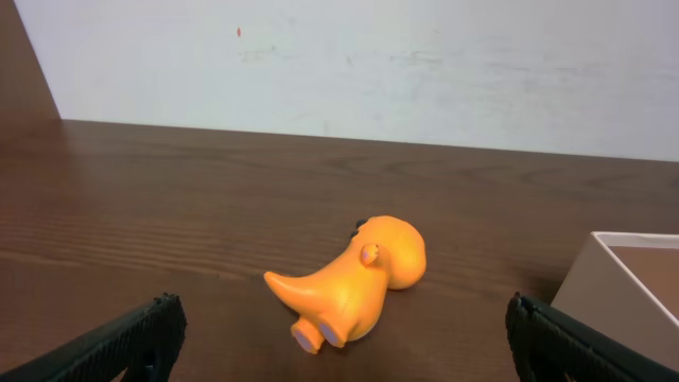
Question: Quick check: fingertips to the orange toy at pixel (335, 296), along the approach axis, how far?
Answer: approx. 11.0 cm

